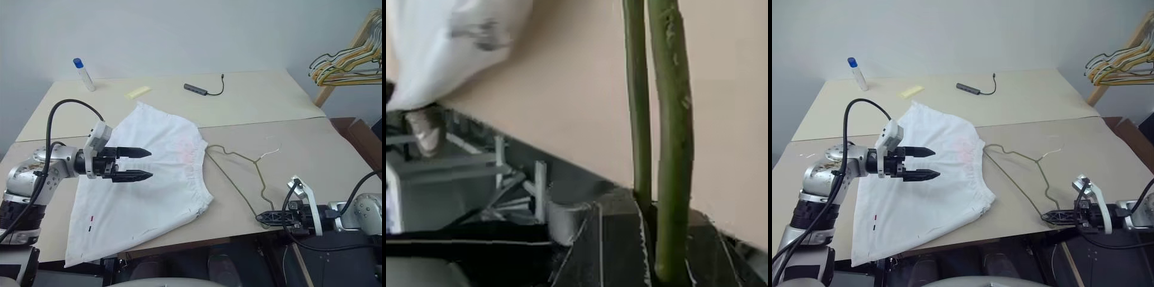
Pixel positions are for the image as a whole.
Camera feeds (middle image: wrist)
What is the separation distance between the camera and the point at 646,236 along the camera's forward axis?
0.069m

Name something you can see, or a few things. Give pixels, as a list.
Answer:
- wire [671,67]

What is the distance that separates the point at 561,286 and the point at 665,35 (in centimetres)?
3.4

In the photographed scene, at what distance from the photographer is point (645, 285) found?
6.1 centimetres

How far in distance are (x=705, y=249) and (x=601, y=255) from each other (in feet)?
0.048

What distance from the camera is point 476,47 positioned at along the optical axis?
0.859 ft

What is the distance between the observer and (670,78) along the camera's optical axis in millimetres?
61

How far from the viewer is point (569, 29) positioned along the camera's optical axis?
0.656ft

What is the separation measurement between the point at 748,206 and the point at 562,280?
0.081m

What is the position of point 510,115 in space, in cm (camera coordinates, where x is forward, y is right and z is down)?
(25.6, -3.3, -1.4)

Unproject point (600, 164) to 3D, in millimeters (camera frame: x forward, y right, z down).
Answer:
(194, 9, 8)

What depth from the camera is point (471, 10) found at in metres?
0.255

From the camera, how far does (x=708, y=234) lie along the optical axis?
0.235 ft

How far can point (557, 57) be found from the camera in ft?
0.691
